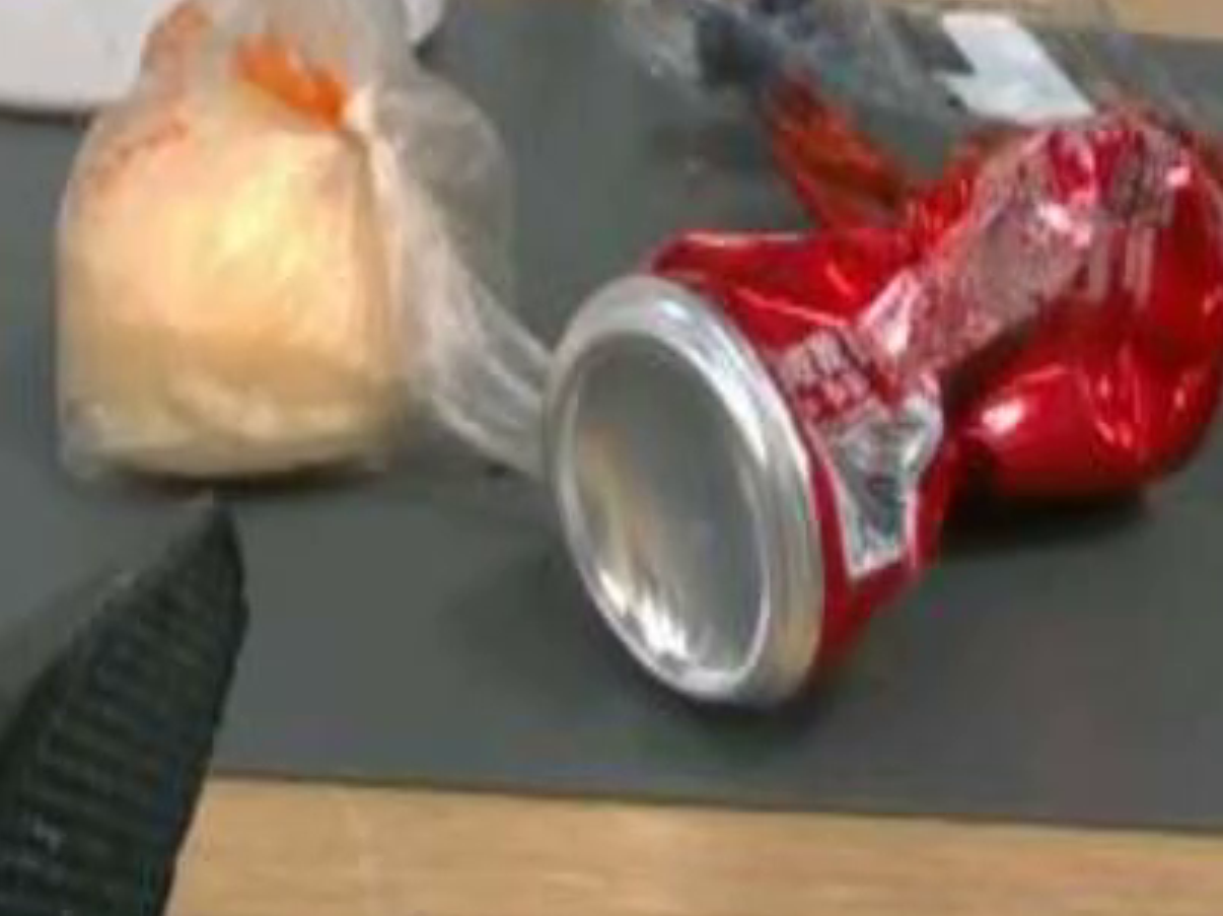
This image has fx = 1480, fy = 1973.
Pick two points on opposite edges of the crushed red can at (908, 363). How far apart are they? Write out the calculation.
Real size: about 13.3 cm
Edge pixels: (576, 560), (1215, 182)
Apparent size = sqrt((1215 - 576)^2 + (560 - 182)^2) = 742 px
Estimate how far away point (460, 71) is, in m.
0.481
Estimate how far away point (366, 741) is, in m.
0.231
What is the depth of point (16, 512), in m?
0.268
